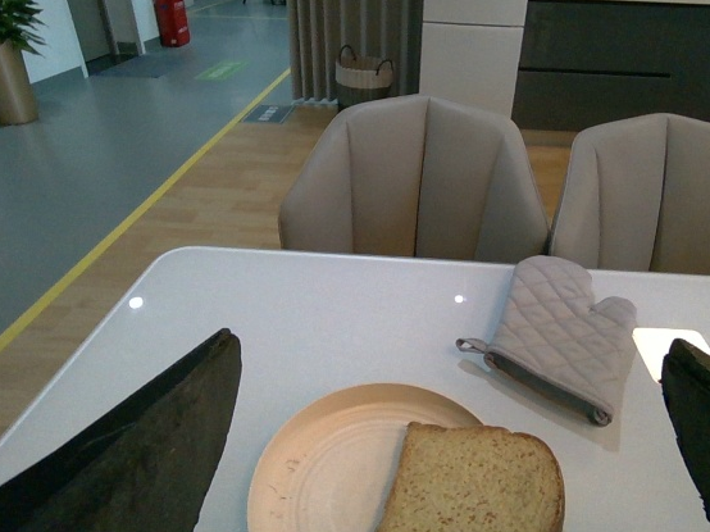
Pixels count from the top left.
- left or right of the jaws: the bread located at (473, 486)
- Right!
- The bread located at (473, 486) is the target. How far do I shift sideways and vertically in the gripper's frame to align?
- Right 0.049 metres, down 0.308 metres
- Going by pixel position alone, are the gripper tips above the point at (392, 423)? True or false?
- True
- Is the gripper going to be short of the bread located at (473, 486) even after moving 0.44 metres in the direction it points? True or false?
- false
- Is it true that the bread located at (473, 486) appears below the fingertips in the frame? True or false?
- True
